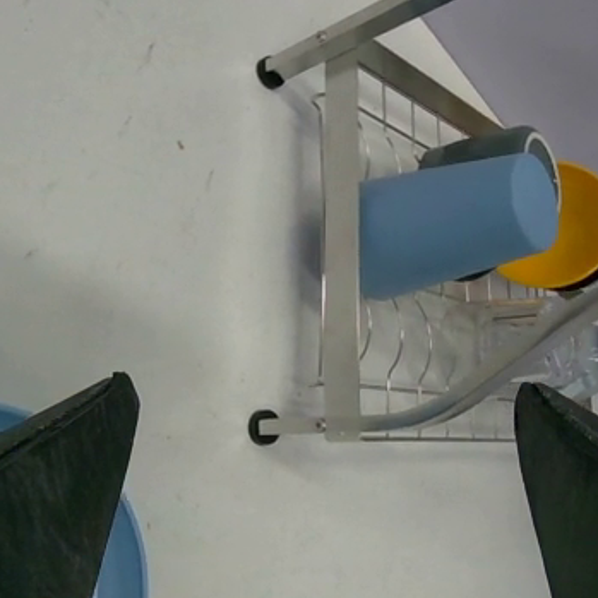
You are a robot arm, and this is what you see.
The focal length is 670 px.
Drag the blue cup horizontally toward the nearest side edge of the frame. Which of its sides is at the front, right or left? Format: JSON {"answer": "right"}
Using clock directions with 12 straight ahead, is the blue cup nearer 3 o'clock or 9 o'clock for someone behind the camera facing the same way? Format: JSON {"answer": "3 o'clock"}
